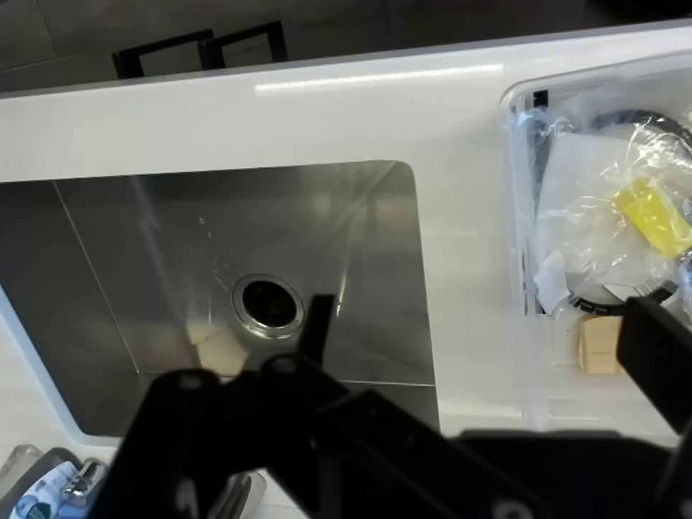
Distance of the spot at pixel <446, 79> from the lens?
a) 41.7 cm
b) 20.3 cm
a) 41.7 cm
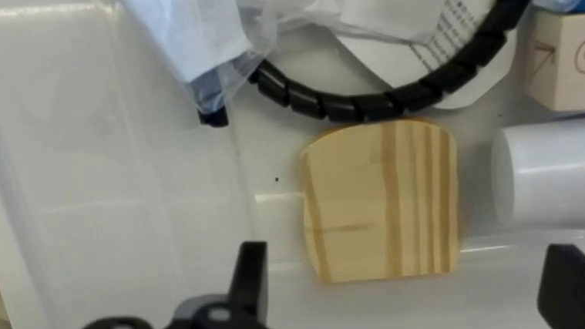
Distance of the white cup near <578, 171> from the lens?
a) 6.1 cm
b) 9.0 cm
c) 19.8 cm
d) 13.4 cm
c) 19.8 cm
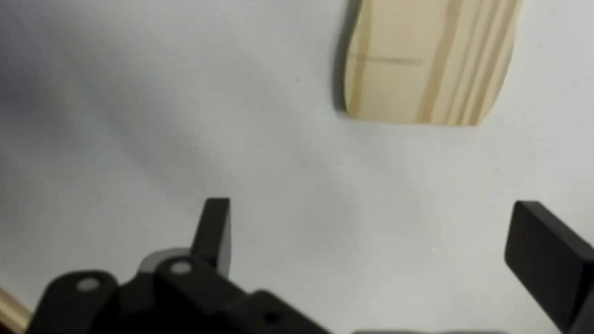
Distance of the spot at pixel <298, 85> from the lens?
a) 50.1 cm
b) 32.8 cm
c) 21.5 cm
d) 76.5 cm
c) 21.5 cm
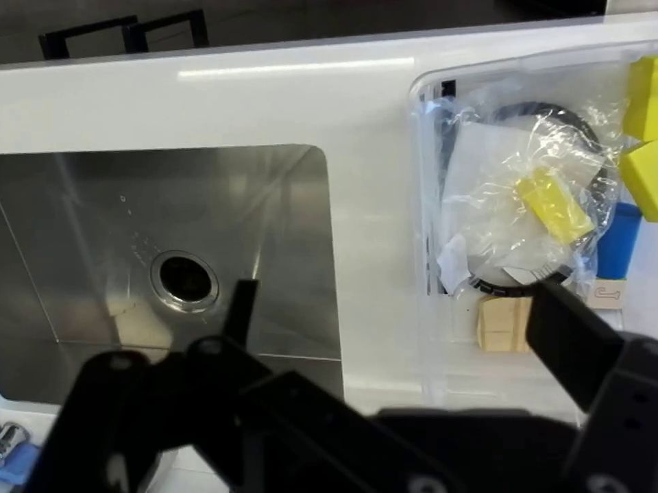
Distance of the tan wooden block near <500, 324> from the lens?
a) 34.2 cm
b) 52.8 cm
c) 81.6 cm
b) 52.8 cm
